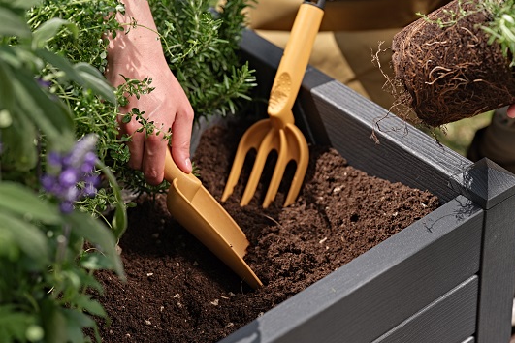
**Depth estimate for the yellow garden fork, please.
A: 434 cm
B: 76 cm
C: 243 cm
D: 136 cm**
D

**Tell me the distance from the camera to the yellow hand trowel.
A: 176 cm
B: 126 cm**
B

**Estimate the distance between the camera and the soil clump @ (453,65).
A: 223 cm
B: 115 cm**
B

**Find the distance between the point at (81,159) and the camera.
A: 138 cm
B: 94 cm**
B

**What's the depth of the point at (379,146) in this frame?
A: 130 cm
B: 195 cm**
A

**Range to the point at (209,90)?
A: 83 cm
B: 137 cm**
B

